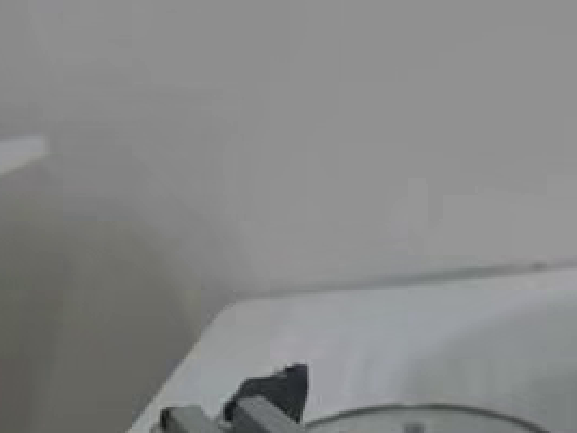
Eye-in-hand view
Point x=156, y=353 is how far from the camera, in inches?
Around 32.7 inches

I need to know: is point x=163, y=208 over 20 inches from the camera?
Yes

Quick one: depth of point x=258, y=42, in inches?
Around 27.7 inches

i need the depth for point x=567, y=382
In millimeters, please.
Around 495 millimeters

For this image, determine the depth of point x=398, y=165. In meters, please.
Around 0.705 meters

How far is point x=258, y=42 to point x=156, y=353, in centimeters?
Around 36.4 centimeters

